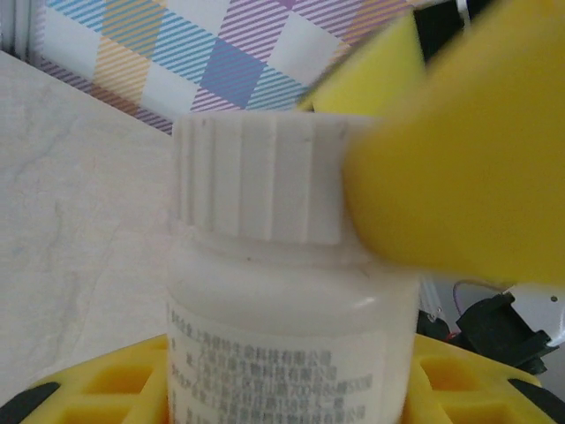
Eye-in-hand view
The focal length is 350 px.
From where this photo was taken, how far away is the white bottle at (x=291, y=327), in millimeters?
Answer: 48 millimeters
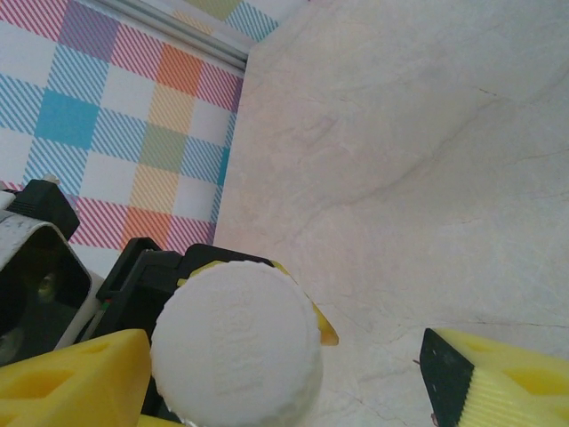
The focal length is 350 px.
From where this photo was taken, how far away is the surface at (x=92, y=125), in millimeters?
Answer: 653 millimeters
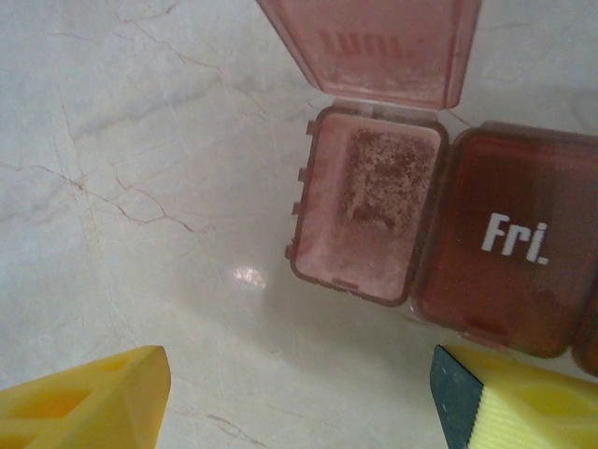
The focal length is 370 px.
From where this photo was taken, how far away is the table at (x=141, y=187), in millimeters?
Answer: 125 millimeters
